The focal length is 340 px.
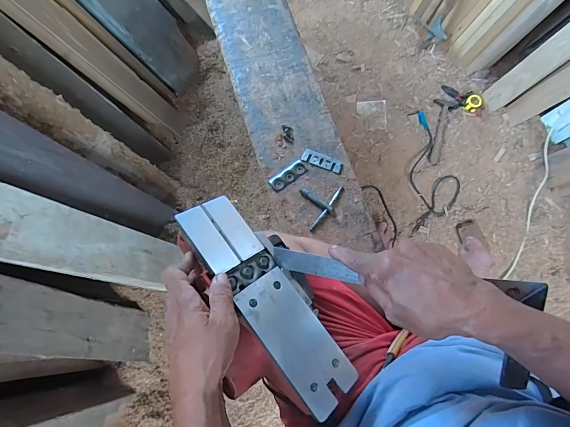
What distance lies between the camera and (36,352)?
0.660 metres

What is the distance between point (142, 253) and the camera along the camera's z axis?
855 mm

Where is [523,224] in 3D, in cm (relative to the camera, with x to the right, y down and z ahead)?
(87.4, 4.1, 119.5)

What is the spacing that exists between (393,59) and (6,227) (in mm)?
1403

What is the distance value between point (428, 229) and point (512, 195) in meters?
0.344

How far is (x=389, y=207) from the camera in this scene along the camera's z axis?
1.264 metres

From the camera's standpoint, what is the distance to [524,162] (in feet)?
4.128

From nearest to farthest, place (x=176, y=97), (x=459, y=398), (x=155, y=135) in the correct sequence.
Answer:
(x=459, y=398)
(x=155, y=135)
(x=176, y=97)

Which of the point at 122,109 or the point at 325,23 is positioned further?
the point at 325,23

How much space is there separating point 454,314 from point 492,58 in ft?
4.479

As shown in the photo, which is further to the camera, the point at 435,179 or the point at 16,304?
the point at 435,179

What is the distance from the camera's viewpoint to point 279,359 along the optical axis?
375 millimetres

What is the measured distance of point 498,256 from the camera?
3.827 ft

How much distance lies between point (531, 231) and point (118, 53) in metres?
1.513

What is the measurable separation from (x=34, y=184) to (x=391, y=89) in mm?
1234

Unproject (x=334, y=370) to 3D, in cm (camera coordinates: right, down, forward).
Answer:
(5.9, 18.3, 39.2)

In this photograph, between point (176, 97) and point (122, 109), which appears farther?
point (176, 97)

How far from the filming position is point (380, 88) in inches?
54.34

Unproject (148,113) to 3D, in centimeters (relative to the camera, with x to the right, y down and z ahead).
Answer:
(-44.8, -33.3, 114.3)

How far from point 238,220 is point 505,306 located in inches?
12.16

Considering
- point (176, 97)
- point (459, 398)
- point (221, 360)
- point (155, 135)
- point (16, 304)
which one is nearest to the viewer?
point (221, 360)

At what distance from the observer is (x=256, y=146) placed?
70.6cm

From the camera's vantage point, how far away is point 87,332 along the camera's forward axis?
752mm
